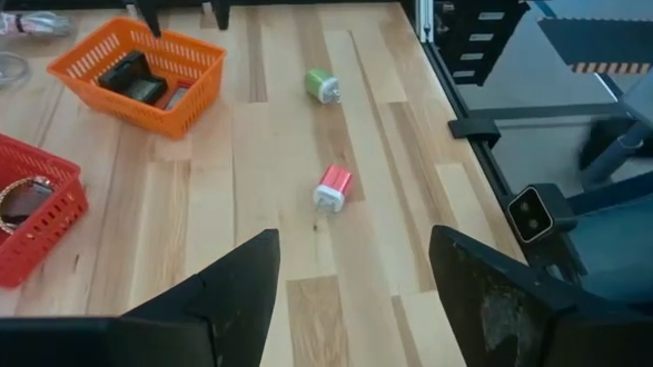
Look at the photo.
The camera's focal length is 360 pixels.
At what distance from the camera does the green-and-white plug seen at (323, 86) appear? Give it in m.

Looks like 0.43 m.

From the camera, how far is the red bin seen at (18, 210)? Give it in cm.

The depth is 32 cm.

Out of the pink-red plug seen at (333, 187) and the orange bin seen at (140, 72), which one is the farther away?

I'd go with the orange bin.

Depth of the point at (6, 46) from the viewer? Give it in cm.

46 cm, roughly.

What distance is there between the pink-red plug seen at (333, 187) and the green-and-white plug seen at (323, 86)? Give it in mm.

approx 145 mm

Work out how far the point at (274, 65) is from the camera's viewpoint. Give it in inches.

I'd say 19 in.

